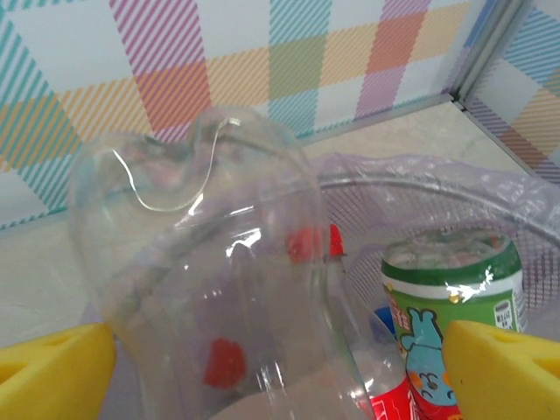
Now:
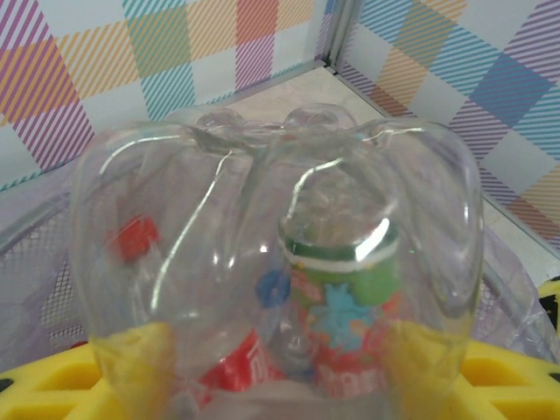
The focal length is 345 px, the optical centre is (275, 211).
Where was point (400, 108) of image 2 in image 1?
[538, 155]
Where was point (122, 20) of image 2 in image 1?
[266, 46]
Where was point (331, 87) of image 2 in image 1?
[458, 124]
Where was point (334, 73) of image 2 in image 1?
[462, 109]
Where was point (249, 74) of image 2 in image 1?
[371, 103]
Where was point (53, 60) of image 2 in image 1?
[200, 80]
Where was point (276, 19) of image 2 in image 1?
[411, 51]
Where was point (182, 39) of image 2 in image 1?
[315, 66]
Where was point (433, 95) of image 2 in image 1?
out of view
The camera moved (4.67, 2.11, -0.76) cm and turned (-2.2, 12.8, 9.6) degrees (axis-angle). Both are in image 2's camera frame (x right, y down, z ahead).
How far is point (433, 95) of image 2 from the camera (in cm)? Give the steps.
Match in image 1: out of view, so can't triangulate
Depth by eye: about 64.0 cm
